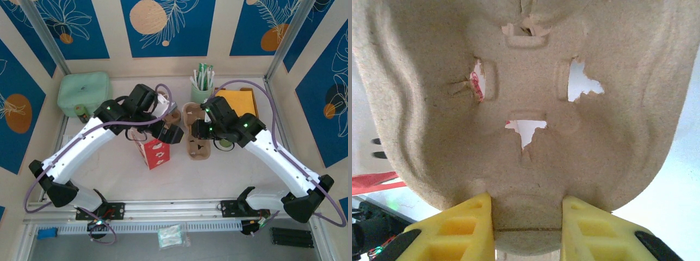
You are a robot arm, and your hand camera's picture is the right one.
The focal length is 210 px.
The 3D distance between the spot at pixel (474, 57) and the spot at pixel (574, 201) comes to 7.7 cm.
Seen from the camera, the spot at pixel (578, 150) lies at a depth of 9.8 cm.
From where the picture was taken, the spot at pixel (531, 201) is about 8.5 cm away.
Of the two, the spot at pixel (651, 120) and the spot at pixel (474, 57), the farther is the spot at pixel (474, 57).
